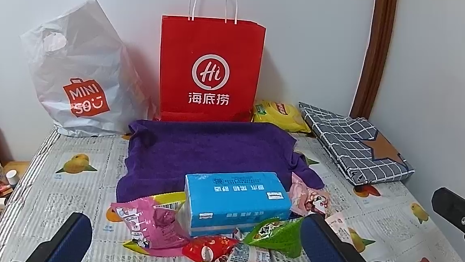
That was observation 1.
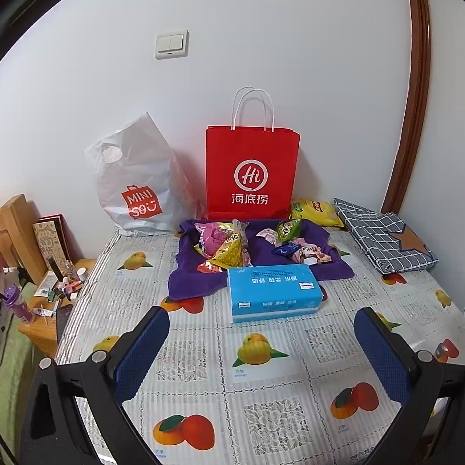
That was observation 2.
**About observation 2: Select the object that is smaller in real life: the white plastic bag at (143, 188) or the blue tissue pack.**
The blue tissue pack

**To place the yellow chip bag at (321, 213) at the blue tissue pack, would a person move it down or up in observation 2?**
Down

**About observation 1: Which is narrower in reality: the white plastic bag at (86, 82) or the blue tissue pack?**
The blue tissue pack

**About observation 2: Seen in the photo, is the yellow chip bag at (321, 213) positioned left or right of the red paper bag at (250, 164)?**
Right

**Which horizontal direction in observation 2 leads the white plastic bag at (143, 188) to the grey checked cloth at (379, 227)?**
Right

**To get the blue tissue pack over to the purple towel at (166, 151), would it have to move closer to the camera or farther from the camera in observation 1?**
Farther

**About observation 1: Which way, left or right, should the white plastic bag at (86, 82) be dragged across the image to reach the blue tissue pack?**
Right

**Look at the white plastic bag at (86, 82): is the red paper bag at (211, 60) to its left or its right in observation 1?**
Right

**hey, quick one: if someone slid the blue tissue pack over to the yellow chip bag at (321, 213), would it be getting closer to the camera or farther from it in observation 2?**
Farther

